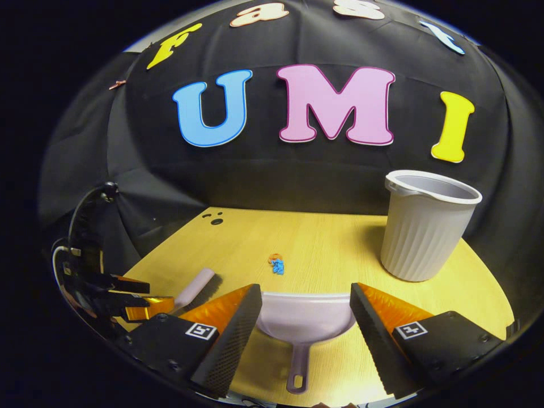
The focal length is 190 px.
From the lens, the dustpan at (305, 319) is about 27.5 cm away.
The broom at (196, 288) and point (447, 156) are 88.0 cm apart.
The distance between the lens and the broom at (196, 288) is 32.3 cm.
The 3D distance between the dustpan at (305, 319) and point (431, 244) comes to 29.9 cm.
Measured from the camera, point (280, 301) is 32.7 cm away.
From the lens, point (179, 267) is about 45.7 cm away.
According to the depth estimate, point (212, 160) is 65.5 cm from the camera.
